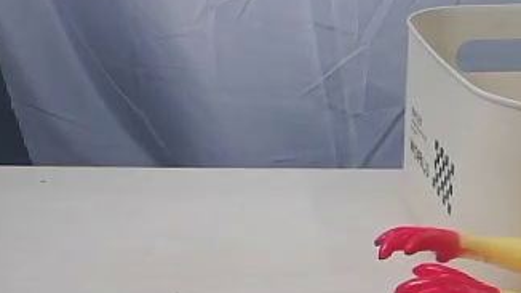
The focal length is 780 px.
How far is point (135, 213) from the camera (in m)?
0.62
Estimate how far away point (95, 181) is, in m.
0.68
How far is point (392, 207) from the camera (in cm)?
62.2
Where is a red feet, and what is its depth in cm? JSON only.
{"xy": [408, 239], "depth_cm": 39.2}
